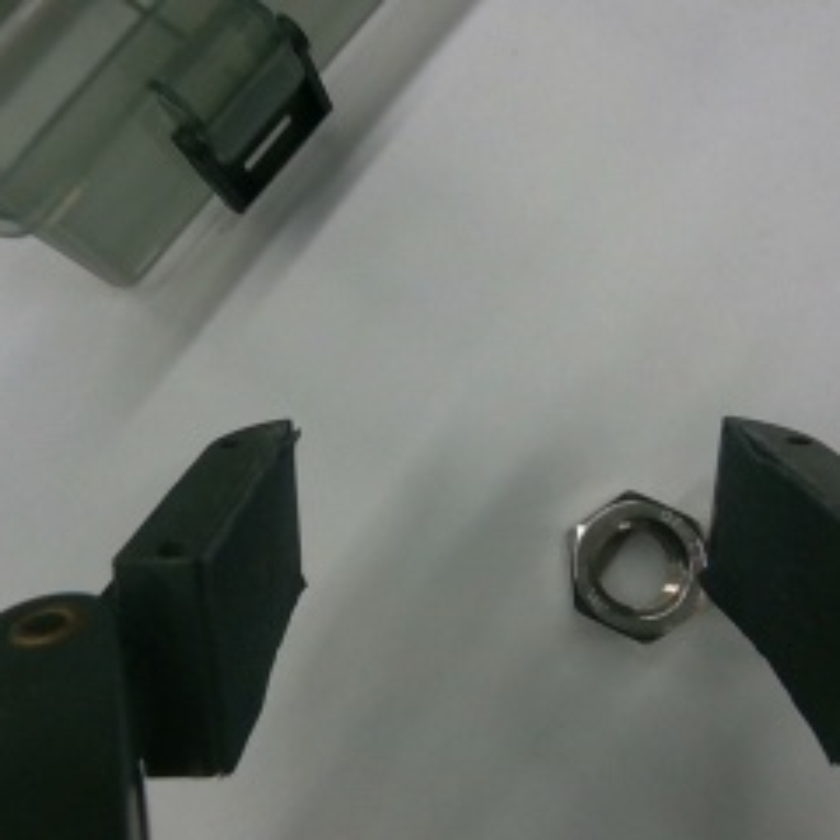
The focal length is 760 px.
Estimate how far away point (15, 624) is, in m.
0.064
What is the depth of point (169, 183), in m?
0.126
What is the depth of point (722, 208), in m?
0.135
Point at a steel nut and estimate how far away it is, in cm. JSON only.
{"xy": [631, 516], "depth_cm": 12.1}
